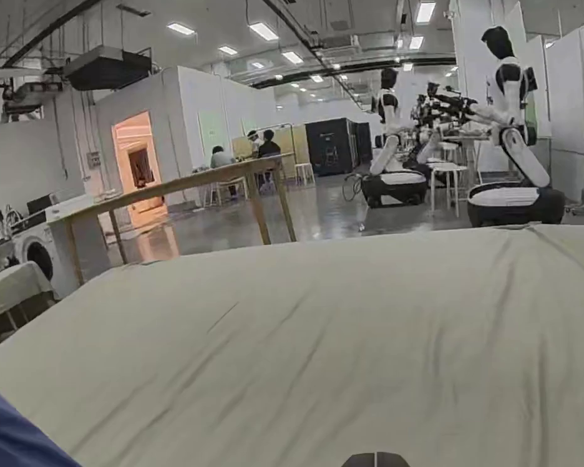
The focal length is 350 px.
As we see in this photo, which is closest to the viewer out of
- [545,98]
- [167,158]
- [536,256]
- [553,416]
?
[553,416]

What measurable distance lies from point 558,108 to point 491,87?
150.7cm

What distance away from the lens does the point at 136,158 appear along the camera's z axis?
7958 mm

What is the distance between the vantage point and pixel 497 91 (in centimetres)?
208.7

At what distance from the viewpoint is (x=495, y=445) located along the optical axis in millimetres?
246

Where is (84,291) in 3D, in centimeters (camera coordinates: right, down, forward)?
(-79.5, 17.4, 121.2)

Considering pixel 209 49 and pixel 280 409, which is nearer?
pixel 280 409

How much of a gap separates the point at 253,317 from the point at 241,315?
3.1cm

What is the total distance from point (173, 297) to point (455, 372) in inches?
28.11

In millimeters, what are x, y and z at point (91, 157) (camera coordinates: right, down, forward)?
(-4607, -1886, 7399)

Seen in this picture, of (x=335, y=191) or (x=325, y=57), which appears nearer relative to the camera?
(x=335, y=191)

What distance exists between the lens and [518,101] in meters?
1.933

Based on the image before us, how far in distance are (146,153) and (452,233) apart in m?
8.105

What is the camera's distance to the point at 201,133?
7.538m

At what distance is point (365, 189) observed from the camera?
382.7 centimetres

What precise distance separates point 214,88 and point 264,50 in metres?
1.447

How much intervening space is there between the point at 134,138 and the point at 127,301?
25.847 ft

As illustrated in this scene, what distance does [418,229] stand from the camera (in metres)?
2.821

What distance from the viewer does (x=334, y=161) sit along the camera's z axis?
8.044 metres

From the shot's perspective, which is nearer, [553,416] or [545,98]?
[553,416]

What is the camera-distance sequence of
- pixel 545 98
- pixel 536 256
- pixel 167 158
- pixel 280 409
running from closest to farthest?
pixel 280 409
pixel 536 256
pixel 545 98
pixel 167 158

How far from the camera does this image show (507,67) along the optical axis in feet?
6.277

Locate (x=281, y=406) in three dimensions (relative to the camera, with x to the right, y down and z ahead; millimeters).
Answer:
(-19, 200, 383)
